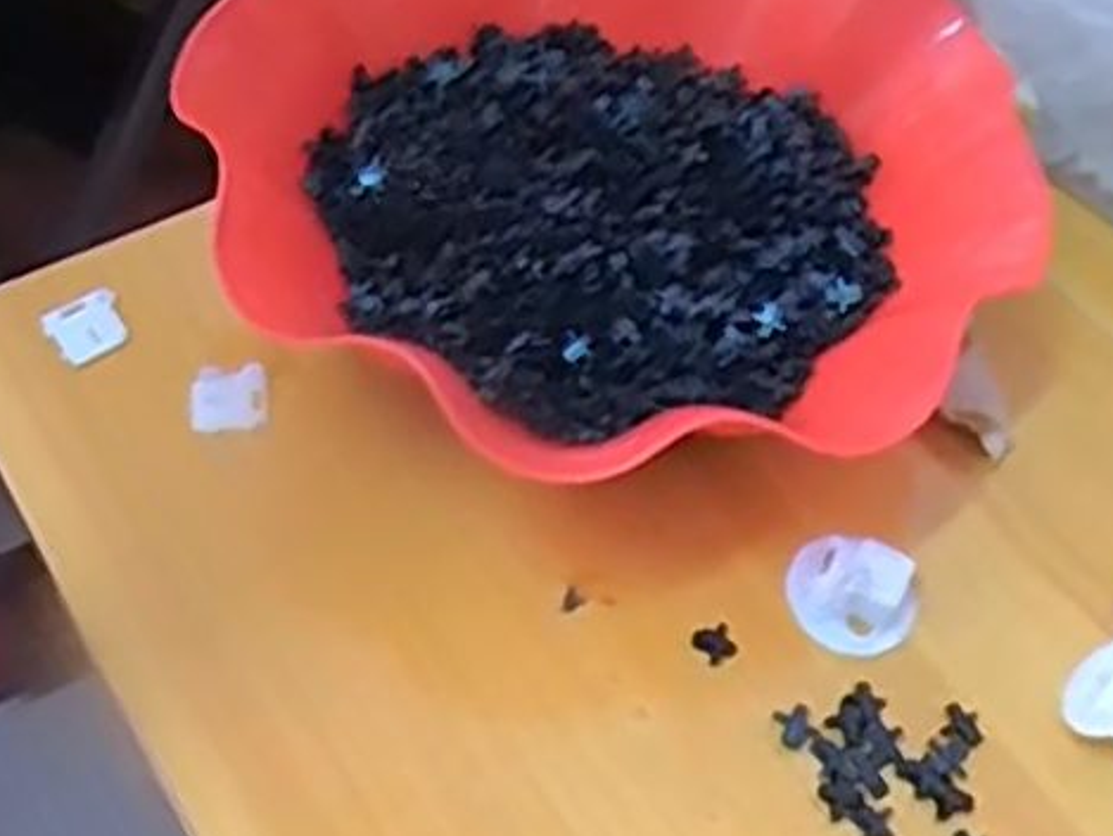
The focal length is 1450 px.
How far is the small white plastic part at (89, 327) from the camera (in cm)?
41.0
